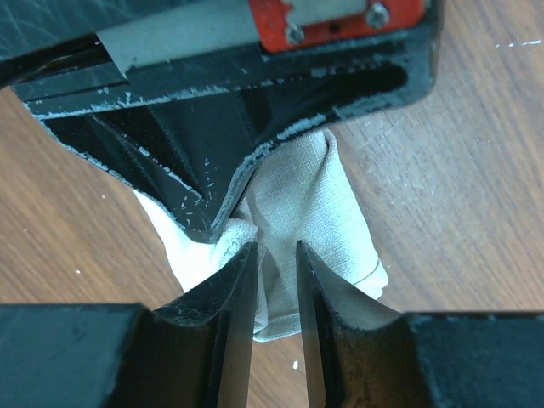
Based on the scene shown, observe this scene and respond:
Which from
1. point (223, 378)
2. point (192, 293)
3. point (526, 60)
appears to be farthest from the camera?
point (526, 60)

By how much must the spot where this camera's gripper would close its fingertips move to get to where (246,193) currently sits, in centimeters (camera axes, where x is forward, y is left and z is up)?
(0.4, 1.3, 2.5)

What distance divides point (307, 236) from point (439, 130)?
0.075 metres

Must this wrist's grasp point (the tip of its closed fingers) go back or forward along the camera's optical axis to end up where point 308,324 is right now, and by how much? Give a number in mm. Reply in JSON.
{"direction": "back", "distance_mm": 53}

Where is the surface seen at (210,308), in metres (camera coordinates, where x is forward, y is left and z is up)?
(0.077, 0.016, -0.023)

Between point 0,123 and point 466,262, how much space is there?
23.8 cm

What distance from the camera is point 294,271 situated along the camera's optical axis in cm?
16.1

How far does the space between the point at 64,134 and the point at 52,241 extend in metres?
0.111

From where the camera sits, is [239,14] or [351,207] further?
[351,207]

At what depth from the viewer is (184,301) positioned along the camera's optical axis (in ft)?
0.271

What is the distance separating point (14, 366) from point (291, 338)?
0.165 metres

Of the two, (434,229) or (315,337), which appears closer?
(315,337)

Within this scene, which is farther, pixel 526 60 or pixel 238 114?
pixel 526 60

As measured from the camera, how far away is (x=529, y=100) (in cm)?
14.0

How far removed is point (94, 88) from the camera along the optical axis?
0.072 meters

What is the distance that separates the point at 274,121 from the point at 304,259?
2.49 inches

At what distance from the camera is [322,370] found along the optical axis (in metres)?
0.066

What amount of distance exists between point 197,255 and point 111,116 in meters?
0.079

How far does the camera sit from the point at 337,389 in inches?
2.54

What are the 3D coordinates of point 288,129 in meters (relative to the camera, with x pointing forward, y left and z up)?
(0.066, -0.002, 0.016)

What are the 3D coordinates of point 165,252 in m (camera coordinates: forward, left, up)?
(0.174, 0.059, -0.022)

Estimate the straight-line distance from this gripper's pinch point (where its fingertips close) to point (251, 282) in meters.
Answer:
0.031

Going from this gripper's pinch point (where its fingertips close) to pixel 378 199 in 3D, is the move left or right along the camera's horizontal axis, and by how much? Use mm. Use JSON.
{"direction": "right", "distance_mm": 48}

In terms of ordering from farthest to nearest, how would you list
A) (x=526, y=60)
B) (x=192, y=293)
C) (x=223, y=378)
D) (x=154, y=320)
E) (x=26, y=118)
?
(x=26, y=118) → (x=526, y=60) → (x=192, y=293) → (x=223, y=378) → (x=154, y=320)

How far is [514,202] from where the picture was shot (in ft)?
0.502

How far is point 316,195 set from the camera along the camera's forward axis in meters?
0.146

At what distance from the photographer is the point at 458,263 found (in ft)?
0.536
